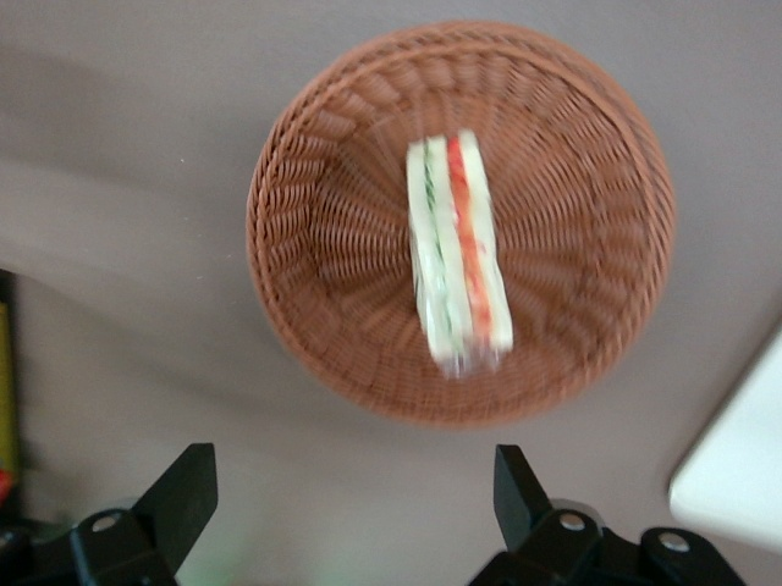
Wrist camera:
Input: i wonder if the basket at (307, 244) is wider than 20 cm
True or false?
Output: true
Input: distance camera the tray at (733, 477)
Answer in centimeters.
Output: The camera is 44.6 cm from the tray at (733, 477).
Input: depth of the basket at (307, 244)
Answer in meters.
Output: The basket at (307, 244) sits about 0.379 m away.
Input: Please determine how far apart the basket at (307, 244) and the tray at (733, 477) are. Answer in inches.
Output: 17.7 in
